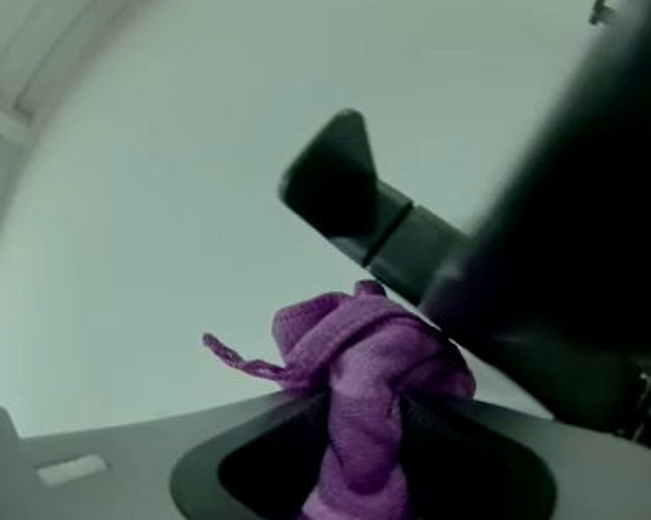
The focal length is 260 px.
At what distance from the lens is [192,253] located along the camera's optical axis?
26.0cm

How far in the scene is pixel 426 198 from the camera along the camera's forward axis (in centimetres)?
18.4

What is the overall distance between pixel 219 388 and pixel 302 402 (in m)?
0.177

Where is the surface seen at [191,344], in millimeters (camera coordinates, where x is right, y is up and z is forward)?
(-131, -81, 242)

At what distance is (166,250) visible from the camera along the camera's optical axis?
0.277 m

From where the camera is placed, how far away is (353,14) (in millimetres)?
246

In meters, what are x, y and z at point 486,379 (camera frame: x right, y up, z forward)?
(0.108, -0.084, 0.151)

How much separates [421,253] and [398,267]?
12 mm

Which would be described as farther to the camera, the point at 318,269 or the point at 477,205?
the point at 318,269

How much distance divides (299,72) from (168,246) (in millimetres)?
237

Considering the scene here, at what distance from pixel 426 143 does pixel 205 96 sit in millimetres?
298

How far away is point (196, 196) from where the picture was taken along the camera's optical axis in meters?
0.274

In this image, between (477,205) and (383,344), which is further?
(477,205)

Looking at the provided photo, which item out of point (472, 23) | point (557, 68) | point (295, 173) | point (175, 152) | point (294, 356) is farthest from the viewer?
point (175, 152)

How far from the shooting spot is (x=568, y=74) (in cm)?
14.8

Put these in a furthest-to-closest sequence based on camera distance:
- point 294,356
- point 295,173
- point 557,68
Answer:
point 557,68
point 294,356
point 295,173

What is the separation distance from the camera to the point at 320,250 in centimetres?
20.8

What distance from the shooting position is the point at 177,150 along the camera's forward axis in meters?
0.307

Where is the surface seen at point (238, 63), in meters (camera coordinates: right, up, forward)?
(-0.123, 0.257, 0.300)

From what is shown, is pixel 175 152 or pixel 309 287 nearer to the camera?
pixel 309 287

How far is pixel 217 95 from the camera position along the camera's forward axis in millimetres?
300

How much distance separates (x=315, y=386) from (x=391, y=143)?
0.188 metres

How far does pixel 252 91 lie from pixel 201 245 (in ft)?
0.601
